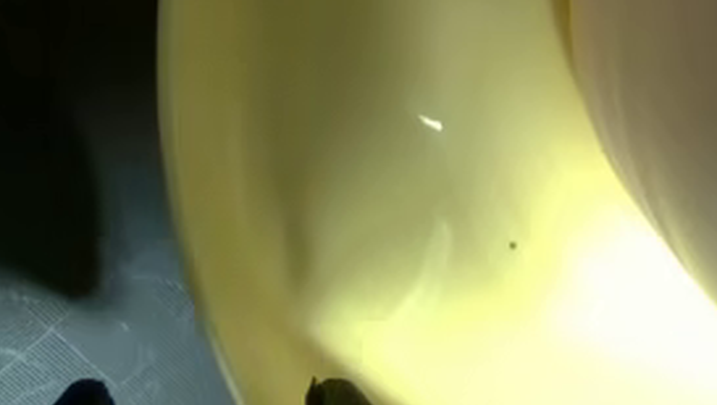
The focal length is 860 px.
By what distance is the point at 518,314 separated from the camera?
11.6 cm

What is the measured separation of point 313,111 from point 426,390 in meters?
0.043

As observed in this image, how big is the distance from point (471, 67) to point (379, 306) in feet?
0.103

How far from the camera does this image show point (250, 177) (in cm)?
9.6

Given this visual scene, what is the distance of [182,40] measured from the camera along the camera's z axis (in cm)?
8.8

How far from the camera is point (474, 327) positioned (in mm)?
115

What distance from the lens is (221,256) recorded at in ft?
0.320

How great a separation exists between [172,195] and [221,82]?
1.5cm

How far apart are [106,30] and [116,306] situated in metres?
0.036

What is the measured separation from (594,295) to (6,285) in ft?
0.245

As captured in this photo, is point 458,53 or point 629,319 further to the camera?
point 629,319

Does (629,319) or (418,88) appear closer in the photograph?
(418,88)

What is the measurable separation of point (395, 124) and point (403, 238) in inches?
0.57

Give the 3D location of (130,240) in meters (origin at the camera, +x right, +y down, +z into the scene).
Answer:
(-0.028, 0.005, 0.103)

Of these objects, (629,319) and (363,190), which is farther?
(629,319)

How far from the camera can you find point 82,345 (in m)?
0.107

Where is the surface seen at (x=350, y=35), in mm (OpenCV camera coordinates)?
(-1, -18, 93)

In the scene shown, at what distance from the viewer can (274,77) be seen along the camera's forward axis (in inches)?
3.64

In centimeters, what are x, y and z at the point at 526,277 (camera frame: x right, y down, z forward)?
(2.0, 0.9, 11.4)

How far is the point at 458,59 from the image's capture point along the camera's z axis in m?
0.098

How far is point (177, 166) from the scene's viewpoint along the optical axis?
94 mm
